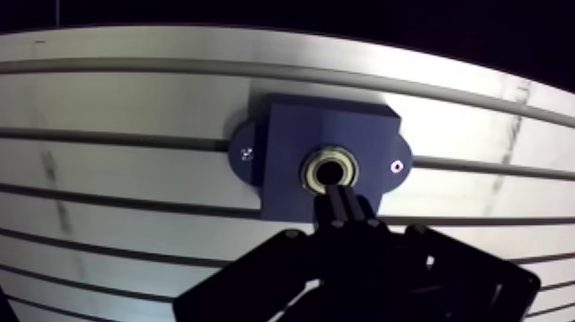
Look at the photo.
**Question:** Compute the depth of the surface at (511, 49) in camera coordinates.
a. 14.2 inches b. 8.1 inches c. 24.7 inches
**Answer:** b

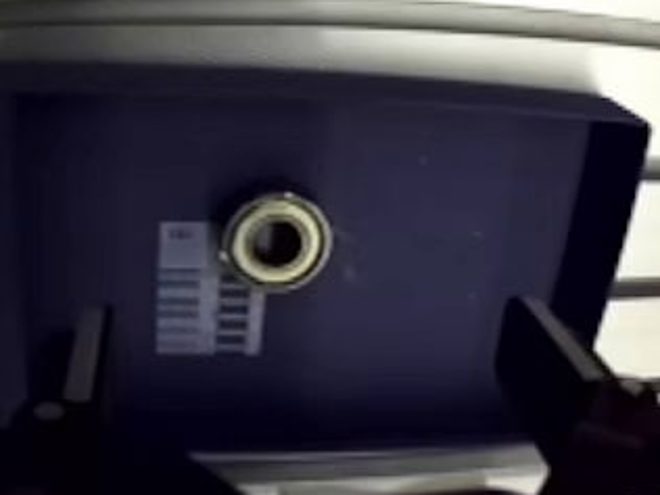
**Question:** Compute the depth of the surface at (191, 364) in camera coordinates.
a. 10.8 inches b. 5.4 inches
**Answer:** a

